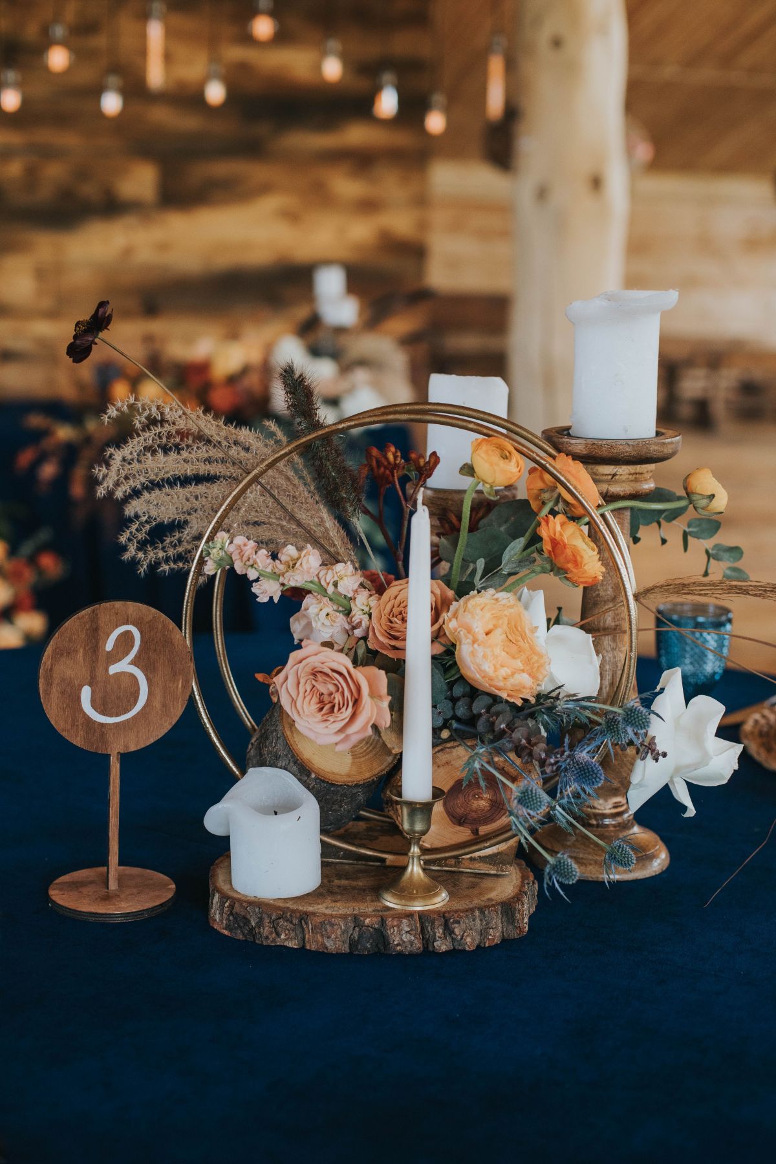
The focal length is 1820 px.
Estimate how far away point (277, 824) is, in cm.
142.9
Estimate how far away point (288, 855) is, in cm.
143.4
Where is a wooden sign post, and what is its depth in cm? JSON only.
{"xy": [116, 716], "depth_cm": 148.4}
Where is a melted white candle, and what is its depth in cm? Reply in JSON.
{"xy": [418, 663], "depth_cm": 138.4}
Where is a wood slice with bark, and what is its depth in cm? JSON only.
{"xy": [377, 921], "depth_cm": 141.8}
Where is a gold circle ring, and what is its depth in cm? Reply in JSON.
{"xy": [363, 421], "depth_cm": 148.9}
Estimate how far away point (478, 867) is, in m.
1.494
